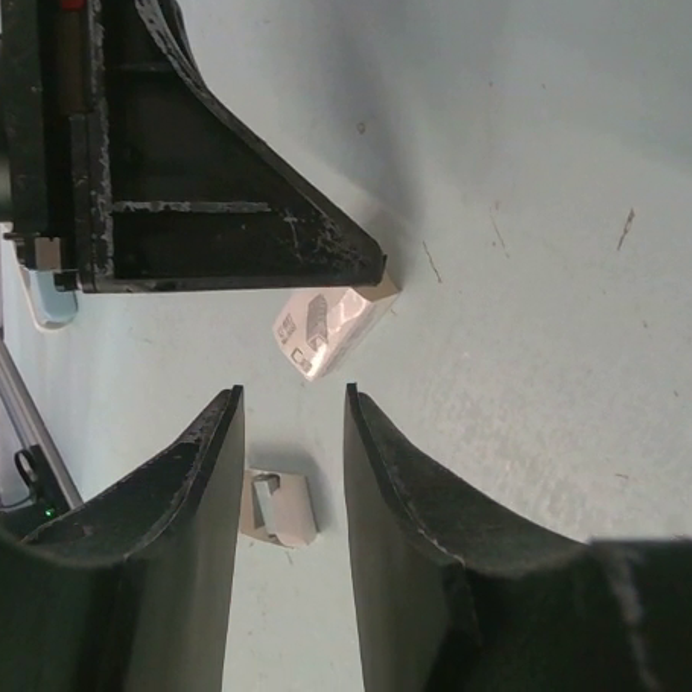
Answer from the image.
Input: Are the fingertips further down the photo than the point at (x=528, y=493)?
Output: No.
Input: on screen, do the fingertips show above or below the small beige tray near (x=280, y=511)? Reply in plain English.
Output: In the frame, the fingertips are above the small beige tray near (x=280, y=511).
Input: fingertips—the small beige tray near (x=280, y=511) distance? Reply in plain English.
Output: Measured at the fingertips, my distance to the small beige tray near (x=280, y=511) is 16.1 cm.
